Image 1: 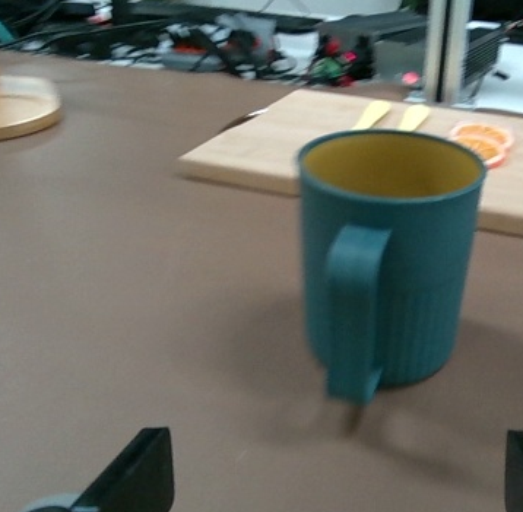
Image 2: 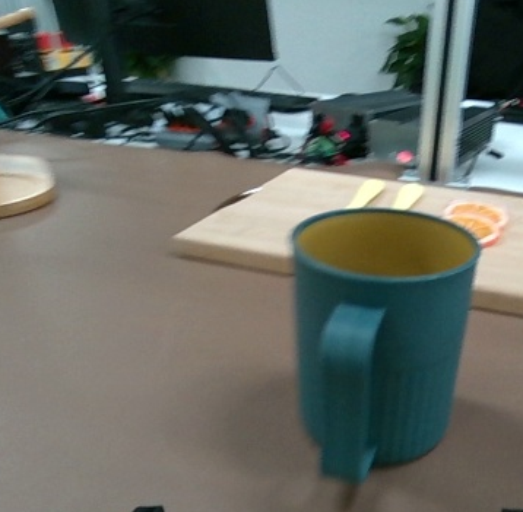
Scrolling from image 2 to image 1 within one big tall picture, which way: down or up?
Down.
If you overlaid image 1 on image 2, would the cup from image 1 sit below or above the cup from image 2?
Above.
